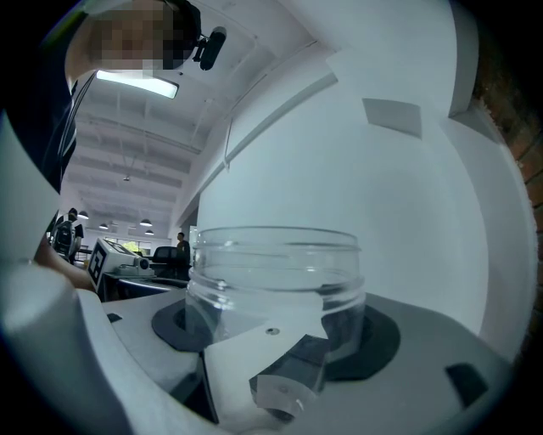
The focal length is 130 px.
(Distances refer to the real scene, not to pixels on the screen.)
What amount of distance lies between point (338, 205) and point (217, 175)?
151.2cm

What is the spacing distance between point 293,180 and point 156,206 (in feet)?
22.714

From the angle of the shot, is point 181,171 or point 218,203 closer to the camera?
point 218,203

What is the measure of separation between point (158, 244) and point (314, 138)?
26.459ft

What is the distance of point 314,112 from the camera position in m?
0.634

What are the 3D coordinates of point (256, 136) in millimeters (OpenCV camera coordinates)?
(-138, -730, 1027)

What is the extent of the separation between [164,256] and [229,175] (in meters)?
1.107

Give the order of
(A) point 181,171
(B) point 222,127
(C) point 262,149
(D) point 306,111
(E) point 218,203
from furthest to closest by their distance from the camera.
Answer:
(A) point 181,171 > (B) point 222,127 > (E) point 218,203 > (C) point 262,149 > (D) point 306,111

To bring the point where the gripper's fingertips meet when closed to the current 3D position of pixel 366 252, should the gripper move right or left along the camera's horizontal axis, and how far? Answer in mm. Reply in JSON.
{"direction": "right", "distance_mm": 346}

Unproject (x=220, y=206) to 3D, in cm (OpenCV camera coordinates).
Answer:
(-55.1, -11.9, 130.1)

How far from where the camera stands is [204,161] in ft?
6.763

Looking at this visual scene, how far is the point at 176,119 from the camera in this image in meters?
1.798

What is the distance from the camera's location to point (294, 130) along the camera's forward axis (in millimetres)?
726

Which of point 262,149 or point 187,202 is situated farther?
point 187,202

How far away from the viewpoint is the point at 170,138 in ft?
6.453

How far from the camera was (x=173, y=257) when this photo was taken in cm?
114.5

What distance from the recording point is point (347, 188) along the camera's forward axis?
0.476 meters

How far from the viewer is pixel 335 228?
0.491m

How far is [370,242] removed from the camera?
38.9cm

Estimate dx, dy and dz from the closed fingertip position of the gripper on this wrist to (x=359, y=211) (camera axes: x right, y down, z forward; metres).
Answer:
(0.339, -0.076, 0.326)

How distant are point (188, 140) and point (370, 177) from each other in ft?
10.353

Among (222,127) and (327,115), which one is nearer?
(327,115)

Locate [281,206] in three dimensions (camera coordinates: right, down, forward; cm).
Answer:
(5.2, -6.3, 71.4)

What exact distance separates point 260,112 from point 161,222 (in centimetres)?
715.0

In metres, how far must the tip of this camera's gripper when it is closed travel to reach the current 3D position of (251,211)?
0.812

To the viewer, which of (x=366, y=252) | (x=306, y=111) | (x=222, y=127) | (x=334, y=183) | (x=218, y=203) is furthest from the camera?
(x=222, y=127)

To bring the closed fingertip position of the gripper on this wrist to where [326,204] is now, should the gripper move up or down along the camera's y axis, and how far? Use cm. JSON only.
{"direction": "up", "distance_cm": 11.3}
